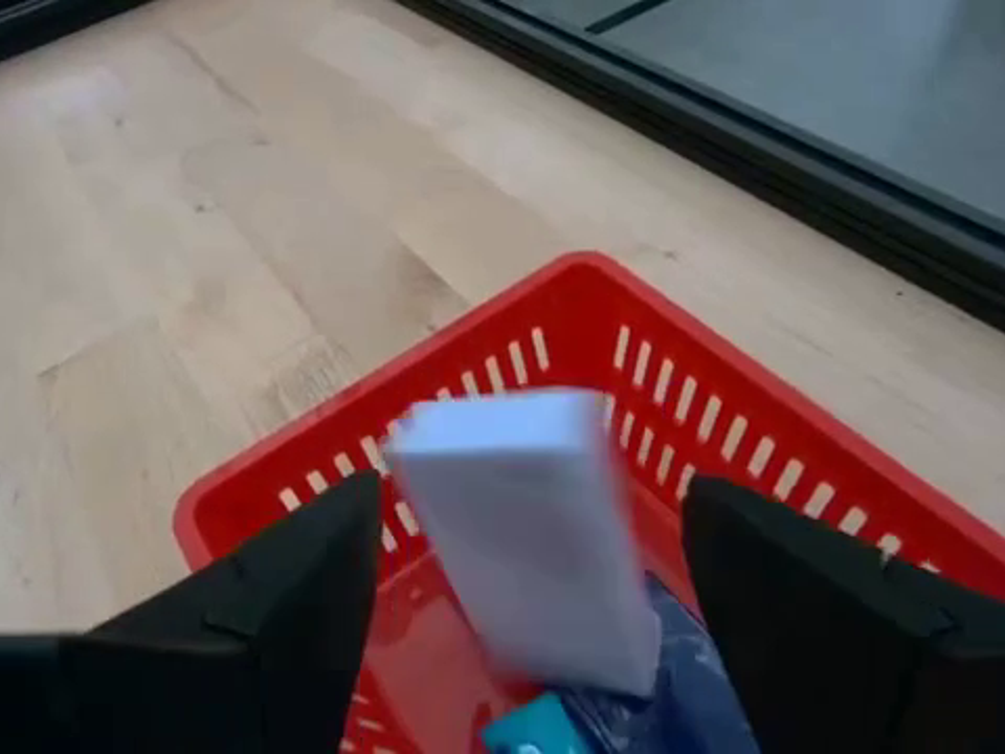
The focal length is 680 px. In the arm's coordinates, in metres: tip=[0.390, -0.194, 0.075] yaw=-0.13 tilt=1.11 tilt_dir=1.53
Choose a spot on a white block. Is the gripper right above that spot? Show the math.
White block: at (520, 533)
Where the gripper would land: (529, 496)
Gap right in the image ≈ -0.002 m
Gap up in the image ≈ -0.004 m
Image right, in the arm's axes = (cos(yaw), sin(yaw)) = (cos(-0.13), sin(-0.13)) = (0.992, -0.130)
Image up, in the arm's axes = (-sin(yaw), cos(yaw)) = (0.130, 0.992)
Move = gap right × image right + gap up × image up = -0.002 × (0.992, -0.130) + (-0.004) × (0.130, 0.992) = (-0.003, -0.004) m
New position = tip + move = (0.390, -0.194) + (-0.003, -0.004) = (0.387, -0.198) m
Length of the move = √((-0.003)² + (-0.004)²) = 0.005 m
Lined up (within 0.02 m)? 0.005 < 0.02, so yes
